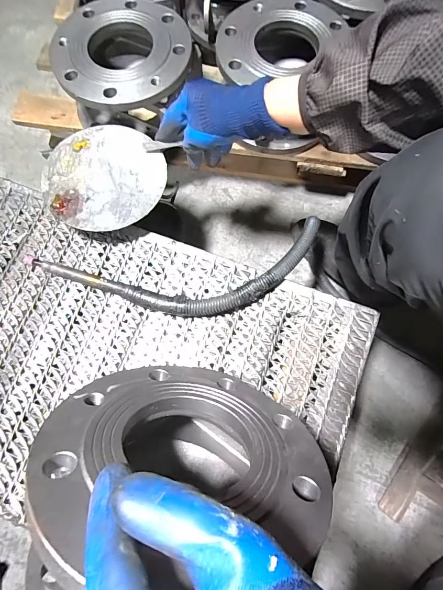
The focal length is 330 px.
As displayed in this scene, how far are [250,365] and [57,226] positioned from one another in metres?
0.339

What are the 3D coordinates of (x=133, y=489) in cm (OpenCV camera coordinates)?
(-4.1, 9.0, 15.1)

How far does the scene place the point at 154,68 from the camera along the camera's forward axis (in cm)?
48.3

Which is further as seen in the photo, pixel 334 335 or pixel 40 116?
pixel 40 116

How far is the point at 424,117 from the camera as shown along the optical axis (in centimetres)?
27.1

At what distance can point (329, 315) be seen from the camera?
434 mm

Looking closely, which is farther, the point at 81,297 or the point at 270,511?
the point at 81,297

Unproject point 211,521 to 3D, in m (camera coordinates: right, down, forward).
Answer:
(-0.004, 0.100, 0.144)

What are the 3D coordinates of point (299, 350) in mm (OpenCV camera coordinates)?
(102, 72, 426)

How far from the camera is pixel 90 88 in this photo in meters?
0.479

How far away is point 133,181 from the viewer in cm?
44.5

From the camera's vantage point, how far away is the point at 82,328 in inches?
17.18

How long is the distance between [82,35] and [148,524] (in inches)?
25.00

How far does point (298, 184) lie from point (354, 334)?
425 millimetres

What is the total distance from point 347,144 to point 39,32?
3.058 ft

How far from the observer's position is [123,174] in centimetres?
44.7

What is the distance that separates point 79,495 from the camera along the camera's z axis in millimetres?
196

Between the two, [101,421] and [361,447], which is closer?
[101,421]

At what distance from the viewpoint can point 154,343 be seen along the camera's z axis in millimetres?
429

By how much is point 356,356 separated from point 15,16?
1141 mm

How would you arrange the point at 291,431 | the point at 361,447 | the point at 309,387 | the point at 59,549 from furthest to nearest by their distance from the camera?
the point at 361,447, the point at 309,387, the point at 291,431, the point at 59,549

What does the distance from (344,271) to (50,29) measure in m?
0.965

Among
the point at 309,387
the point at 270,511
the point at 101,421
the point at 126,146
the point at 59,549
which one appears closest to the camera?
the point at 59,549
